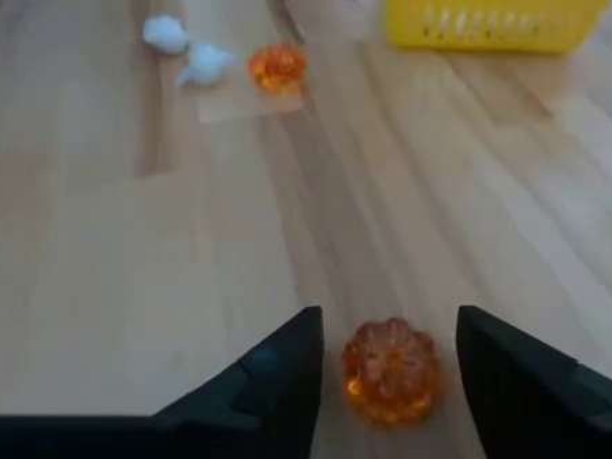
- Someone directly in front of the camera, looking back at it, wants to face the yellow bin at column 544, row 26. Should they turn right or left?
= left
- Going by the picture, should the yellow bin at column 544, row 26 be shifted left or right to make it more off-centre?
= right
